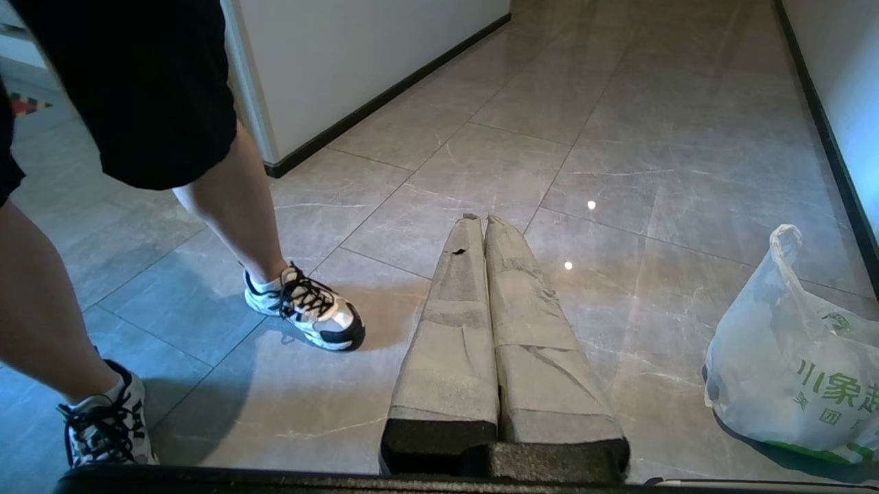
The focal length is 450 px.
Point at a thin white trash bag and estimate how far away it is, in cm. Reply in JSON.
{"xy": [792, 362], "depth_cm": 70.2}
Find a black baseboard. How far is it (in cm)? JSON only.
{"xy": [310, 148], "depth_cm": 149.4}
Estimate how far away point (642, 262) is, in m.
1.13
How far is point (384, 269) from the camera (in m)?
1.10
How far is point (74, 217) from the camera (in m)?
1.24
